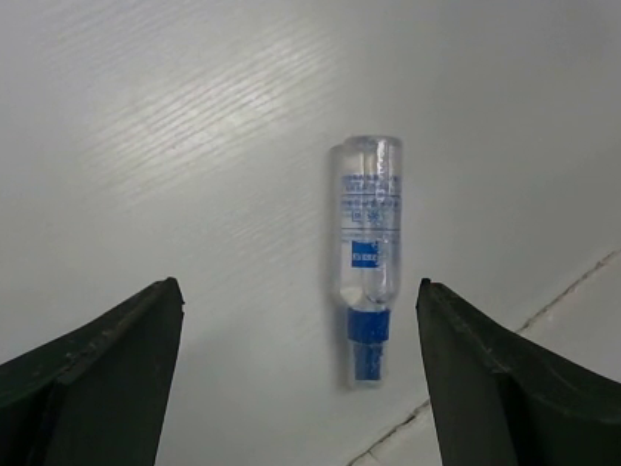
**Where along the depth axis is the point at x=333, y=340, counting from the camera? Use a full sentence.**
The point at x=333, y=340 lies at roughly 31.6 cm from the camera.

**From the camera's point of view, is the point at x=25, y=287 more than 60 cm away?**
no

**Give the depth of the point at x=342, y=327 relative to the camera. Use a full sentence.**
In camera coordinates, the point at x=342, y=327 has a depth of 31.8 cm.

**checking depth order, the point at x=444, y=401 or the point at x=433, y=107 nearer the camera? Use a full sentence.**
Checking the point at x=444, y=401 against the point at x=433, y=107, the one with less depth is the point at x=444, y=401.

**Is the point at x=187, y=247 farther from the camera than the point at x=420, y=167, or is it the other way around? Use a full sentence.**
Of the point at x=187, y=247 and the point at x=420, y=167, the one with the larger depth is the point at x=420, y=167.

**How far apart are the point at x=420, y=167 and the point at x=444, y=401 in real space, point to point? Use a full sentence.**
Measured in 3D, the distance from the point at x=420, y=167 to the point at x=444, y=401 is 22.8 cm.

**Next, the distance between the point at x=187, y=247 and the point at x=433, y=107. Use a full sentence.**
A string stretched from the point at x=187, y=247 to the point at x=433, y=107 would measure 16.4 cm.

